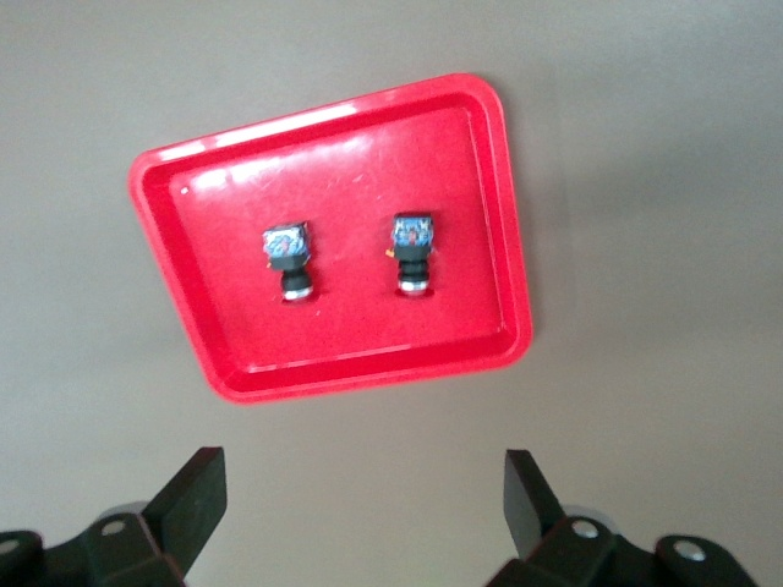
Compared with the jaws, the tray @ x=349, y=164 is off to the left.
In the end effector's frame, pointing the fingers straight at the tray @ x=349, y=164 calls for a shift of 1.2 in to the left and 6.3 in up.
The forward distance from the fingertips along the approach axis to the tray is 10.9 in.
